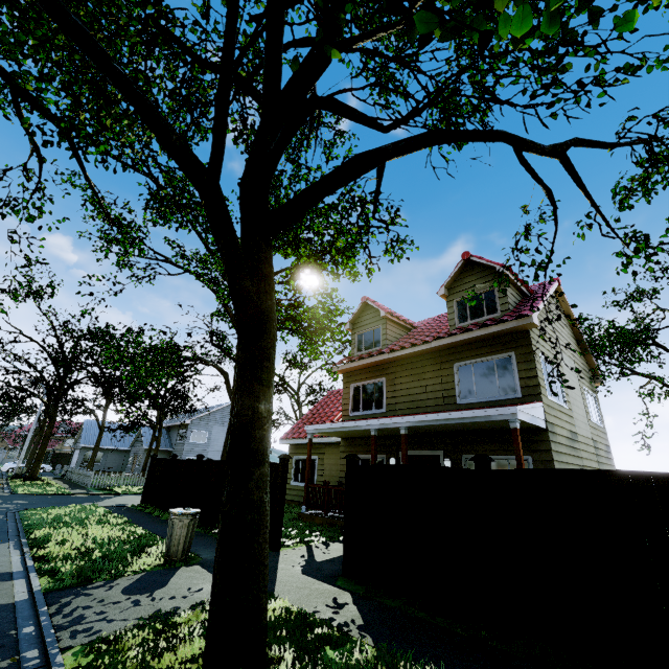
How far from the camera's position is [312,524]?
11430mm

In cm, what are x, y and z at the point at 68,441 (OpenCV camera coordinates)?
(-5851, 2356, 7356)

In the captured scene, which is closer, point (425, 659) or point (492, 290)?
point (425, 659)

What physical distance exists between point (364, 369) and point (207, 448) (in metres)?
32.7

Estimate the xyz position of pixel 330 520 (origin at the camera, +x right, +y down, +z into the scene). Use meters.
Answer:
(-0.12, 6.12, 11.04)

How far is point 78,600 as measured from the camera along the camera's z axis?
16.7 feet

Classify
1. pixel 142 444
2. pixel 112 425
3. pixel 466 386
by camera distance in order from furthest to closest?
pixel 112 425 > pixel 142 444 > pixel 466 386

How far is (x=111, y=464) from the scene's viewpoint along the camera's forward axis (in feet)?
141

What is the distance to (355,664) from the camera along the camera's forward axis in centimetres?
354

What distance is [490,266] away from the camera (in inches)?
455

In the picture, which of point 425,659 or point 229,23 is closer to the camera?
point 229,23

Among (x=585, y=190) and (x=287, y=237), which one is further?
(x=287, y=237)

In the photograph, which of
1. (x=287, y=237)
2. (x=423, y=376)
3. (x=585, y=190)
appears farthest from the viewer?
(x=287, y=237)

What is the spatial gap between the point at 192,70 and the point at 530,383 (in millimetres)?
11974

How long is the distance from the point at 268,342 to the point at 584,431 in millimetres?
12495

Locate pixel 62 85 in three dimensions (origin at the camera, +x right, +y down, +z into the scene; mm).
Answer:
(-6582, -6027, 8086)

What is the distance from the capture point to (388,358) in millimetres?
13289

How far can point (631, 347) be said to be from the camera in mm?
18094

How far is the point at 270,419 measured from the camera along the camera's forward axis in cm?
441

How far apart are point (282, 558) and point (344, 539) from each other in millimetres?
1886

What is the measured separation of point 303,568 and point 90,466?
38853 millimetres

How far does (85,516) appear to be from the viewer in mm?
11344

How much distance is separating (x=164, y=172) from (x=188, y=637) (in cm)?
1354
